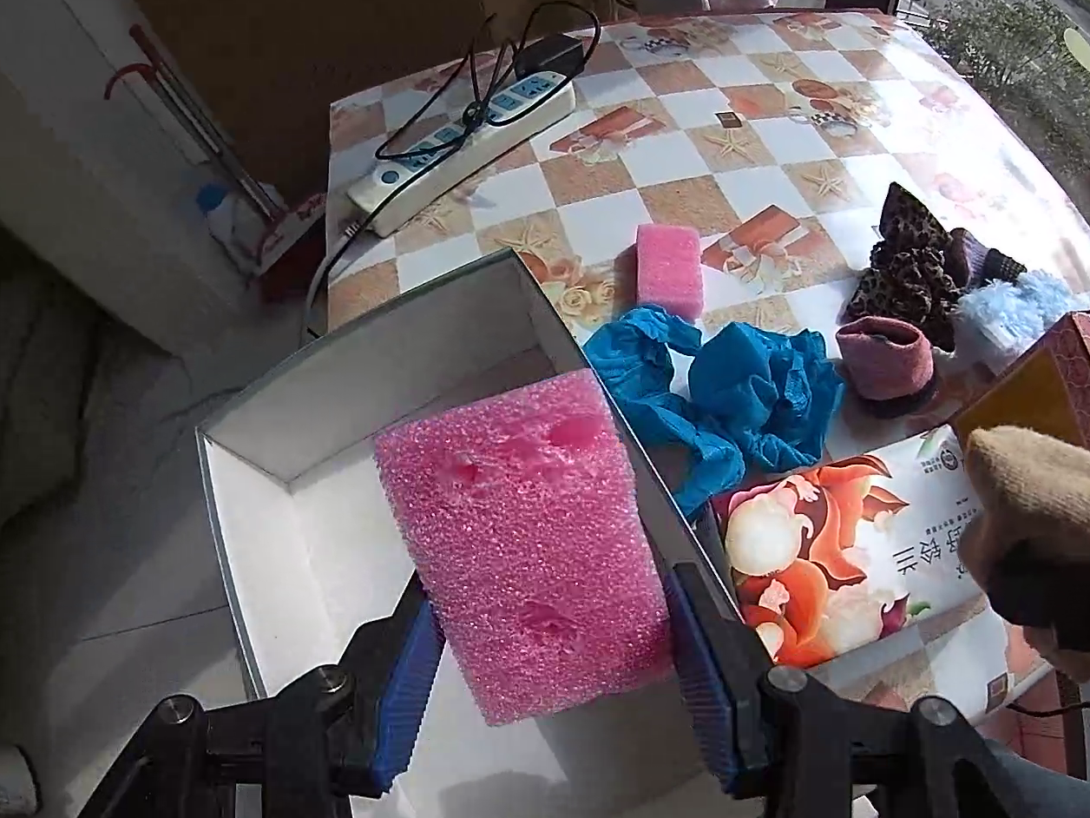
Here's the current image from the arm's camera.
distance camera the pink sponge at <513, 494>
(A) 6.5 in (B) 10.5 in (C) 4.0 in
(C) 4.0 in
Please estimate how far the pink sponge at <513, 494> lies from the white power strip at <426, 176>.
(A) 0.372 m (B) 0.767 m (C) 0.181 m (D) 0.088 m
(A) 0.372 m
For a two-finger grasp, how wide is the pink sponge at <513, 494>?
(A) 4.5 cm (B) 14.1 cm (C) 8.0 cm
(A) 4.5 cm
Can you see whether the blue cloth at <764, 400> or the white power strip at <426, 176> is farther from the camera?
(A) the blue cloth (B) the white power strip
(B) the white power strip
